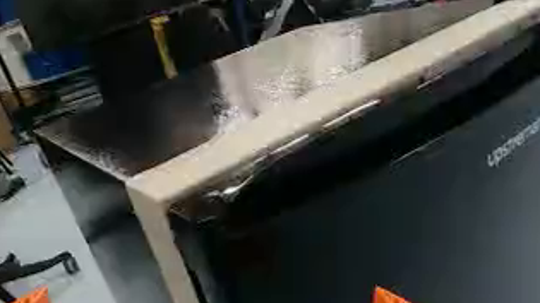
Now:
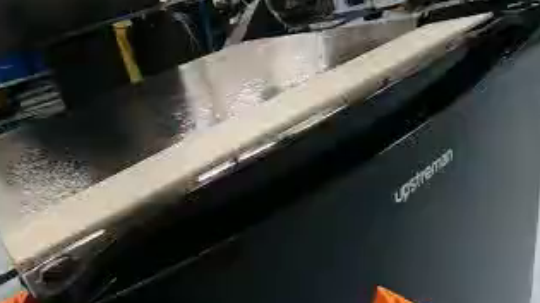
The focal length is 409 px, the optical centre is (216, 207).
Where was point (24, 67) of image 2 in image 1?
[65, 63]
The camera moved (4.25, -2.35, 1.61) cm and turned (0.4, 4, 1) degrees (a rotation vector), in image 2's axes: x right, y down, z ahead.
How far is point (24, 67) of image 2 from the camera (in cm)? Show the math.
Same point in image 1: (65, 63)
Lens distortion: small
Without the rotation = (65, 63) rotated by (-0.4, -4, -1) degrees = (29, 65)
Disparity in x = 29 - 24 = 5 px, too small to triangulate
Depth by eye ~ 417.9 cm
